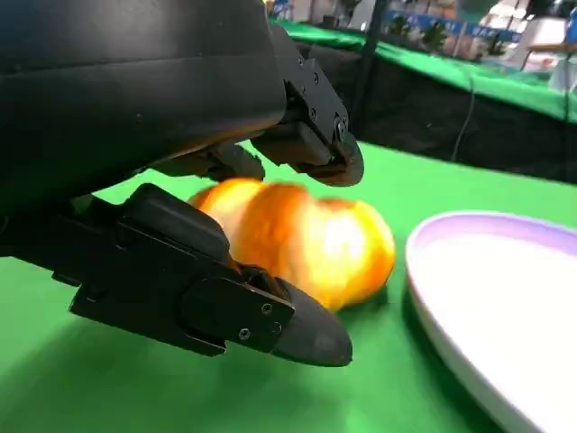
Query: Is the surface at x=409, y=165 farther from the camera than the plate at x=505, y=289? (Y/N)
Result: Y
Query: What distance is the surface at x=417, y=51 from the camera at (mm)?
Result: 891 millimetres
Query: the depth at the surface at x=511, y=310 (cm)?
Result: 18.4 centimetres
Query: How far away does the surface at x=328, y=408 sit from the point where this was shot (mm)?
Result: 123 millimetres
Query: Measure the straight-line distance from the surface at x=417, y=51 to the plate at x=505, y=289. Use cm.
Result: 85.4 centimetres
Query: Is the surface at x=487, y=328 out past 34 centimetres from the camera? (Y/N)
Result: N
